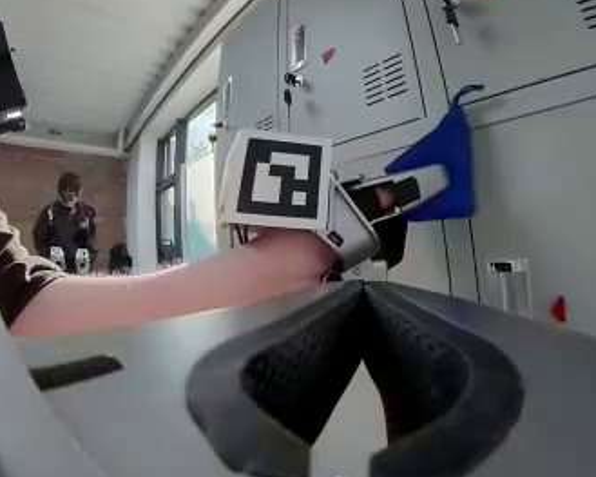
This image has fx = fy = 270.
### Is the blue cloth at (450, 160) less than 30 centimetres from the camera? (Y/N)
Y

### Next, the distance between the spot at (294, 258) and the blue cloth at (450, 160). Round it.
roughly 17 centimetres

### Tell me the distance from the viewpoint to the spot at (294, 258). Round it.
roughly 19 centimetres

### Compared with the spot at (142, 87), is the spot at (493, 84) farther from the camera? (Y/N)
N

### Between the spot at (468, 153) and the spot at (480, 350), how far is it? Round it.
roughly 23 centimetres

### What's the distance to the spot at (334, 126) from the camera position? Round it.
roughly 39 centimetres

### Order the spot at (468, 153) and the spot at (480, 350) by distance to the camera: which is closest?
the spot at (480, 350)

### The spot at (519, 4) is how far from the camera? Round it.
roughly 16 centimetres

